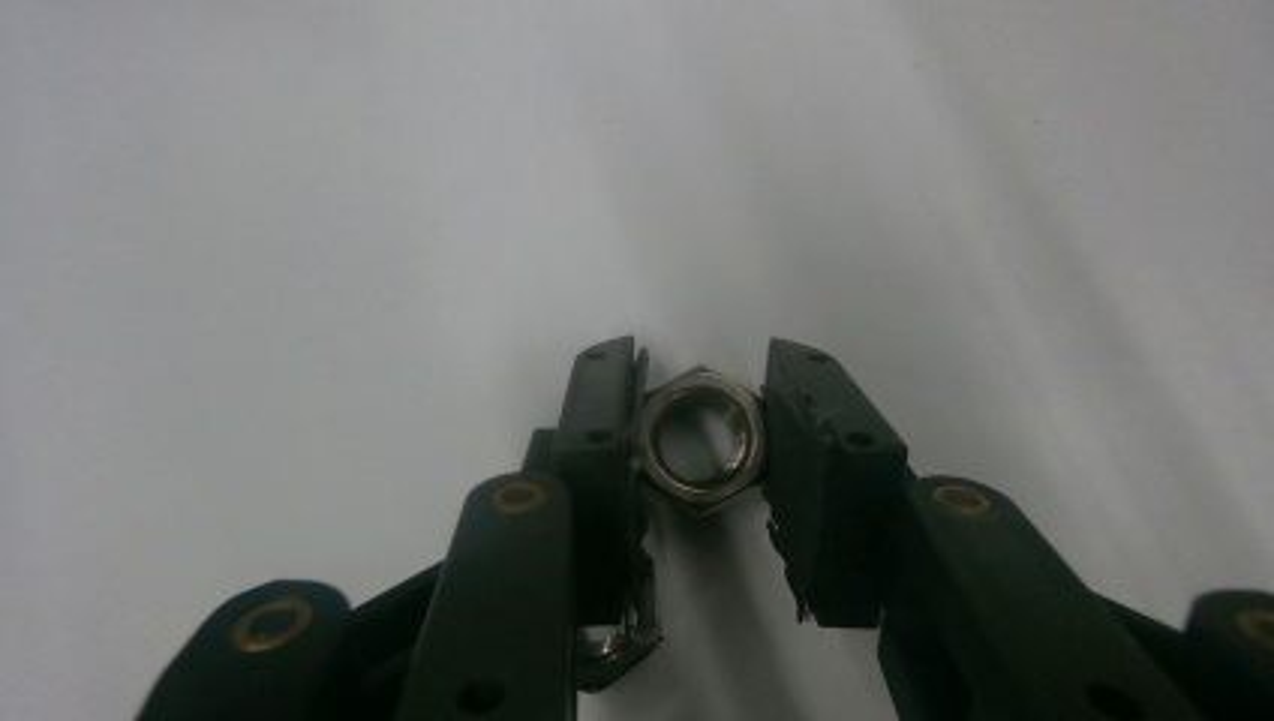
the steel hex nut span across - 0.018 m
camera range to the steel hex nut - 0.094 m
